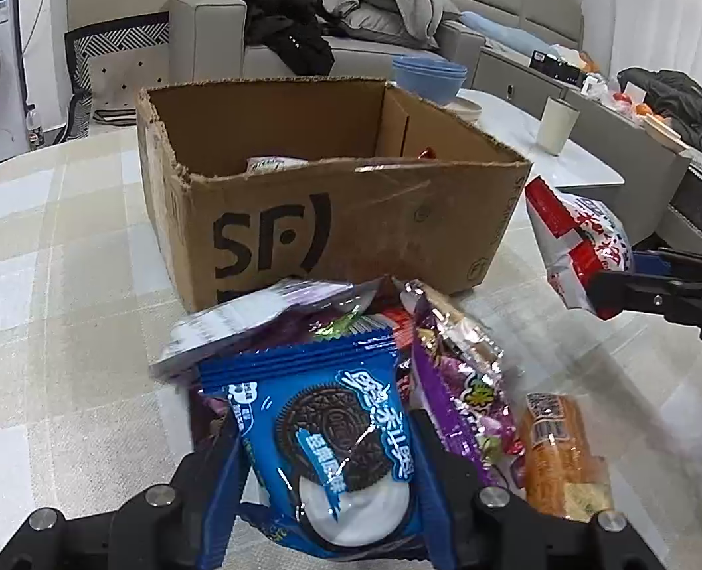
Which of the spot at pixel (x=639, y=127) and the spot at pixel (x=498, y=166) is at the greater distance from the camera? From the camera's viewpoint, the farther of the spot at pixel (x=639, y=127) and the spot at pixel (x=498, y=166) is the spot at pixel (x=639, y=127).
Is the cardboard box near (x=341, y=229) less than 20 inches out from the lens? Yes
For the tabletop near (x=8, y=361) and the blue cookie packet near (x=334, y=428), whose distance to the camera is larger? Between the tabletop near (x=8, y=361) and the blue cookie packet near (x=334, y=428), the one lying at greater depth is the tabletop.
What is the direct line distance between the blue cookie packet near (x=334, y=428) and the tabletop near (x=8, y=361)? The tabletop near (x=8, y=361) lies at a distance from the blue cookie packet near (x=334, y=428) of about 9.7 inches.
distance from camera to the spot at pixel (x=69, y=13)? In camera coordinates, the spot at pixel (x=69, y=13) has a depth of 63.7 inches.
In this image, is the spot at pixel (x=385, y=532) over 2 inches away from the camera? Yes
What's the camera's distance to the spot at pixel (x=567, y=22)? Seen from the camera, the spot at pixel (x=567, y=22) lies at a depth of 121.7 inches.
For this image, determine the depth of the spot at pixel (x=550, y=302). From the lens, the spot at pixel (x=550, y=302) is about 14.0 inches away.
